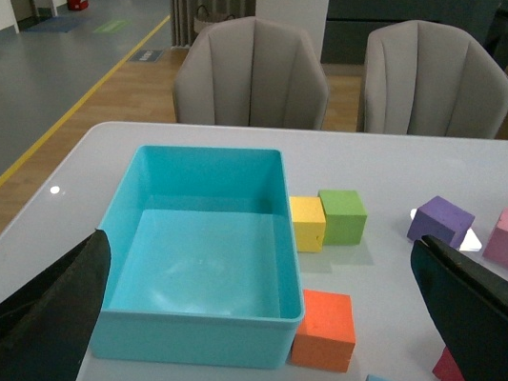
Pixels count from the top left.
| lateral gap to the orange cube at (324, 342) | Right: 9.7 cm. |
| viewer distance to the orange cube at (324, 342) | 39.4 cm. |
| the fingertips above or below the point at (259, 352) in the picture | Above. |
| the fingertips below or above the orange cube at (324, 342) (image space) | Above. |
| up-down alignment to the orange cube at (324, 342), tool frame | Down: 28.6 cm. |
